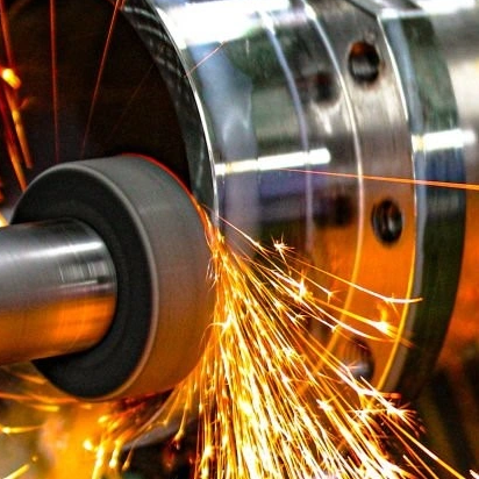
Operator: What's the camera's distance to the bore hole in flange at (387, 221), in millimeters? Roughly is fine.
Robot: The bore hole in flange at (387, 221) sits about 552 mm away.
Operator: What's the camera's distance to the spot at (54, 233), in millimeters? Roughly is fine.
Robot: The spot at (54, 233) sits about 556 mm away.
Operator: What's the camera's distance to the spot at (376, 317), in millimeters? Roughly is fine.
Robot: The spot at (376, 317) sits about 558 mm away.
